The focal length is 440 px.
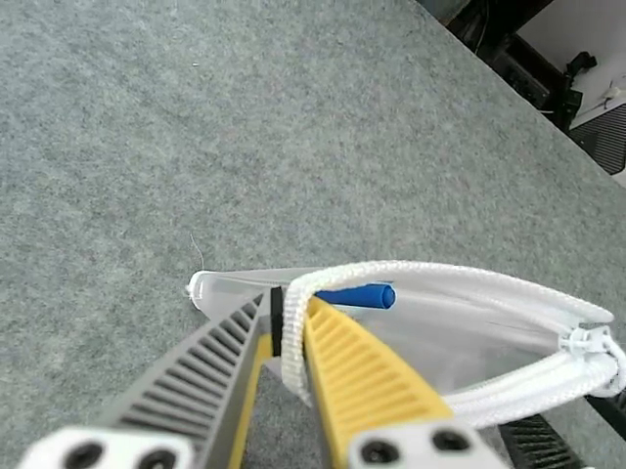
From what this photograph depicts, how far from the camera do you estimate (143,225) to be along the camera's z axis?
302 millimetres

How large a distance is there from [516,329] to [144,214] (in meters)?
0.239

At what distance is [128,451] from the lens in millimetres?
70

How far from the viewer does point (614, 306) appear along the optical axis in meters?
0.474

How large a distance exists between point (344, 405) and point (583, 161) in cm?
56.3

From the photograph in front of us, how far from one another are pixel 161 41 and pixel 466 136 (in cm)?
30.7

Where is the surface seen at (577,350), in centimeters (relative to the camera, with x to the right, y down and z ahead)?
(8.8, 3.9, 14.3)

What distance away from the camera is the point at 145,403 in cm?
8.4

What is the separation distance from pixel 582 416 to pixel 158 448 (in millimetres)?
455

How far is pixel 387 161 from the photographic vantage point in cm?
40.9

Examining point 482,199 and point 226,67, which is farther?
point 482,199

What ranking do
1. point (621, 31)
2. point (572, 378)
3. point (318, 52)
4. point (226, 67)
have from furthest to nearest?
1. point (621, 31)
2. point (318, 52)
3. point (226, 67)
4. point (572, 378)

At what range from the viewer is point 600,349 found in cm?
14.0

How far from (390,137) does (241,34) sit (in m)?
0.163

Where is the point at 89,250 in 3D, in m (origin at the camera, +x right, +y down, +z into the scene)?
(-0.136, 0.014, 0.284)

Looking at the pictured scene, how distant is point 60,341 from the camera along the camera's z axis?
0.262 metres

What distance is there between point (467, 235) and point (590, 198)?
20.5 centimetres

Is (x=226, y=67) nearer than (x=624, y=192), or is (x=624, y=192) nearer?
(x=226, y=67)

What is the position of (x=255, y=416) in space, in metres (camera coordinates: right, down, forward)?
(-0.031, 0.124, 0.293)

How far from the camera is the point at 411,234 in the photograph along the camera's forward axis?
393mm

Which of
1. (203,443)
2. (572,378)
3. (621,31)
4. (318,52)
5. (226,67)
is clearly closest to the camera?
(203,443)

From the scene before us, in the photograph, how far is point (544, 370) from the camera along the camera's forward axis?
143 millimetres

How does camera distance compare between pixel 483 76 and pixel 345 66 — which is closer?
pixel 345 66
